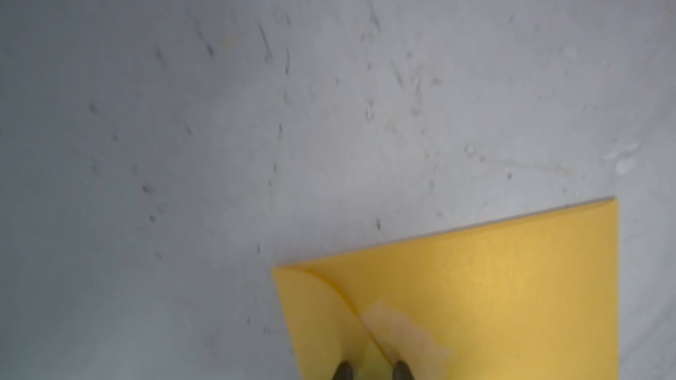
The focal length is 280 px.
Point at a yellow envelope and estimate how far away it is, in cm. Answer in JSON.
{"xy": [489, 304], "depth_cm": 9.2}
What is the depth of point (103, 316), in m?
0.092
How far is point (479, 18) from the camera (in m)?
0.075
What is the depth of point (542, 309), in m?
0.092
